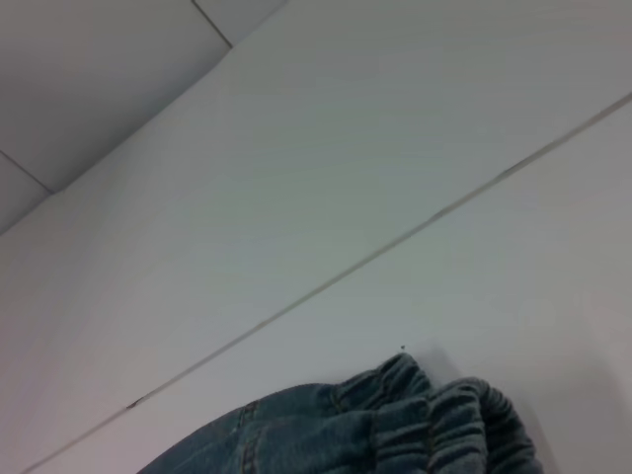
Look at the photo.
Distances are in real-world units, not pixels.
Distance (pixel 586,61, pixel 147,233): 442 millimeters.
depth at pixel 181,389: 407 millimeters.
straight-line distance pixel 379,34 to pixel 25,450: 488 millimeters.
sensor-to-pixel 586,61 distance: 369 millimeters.
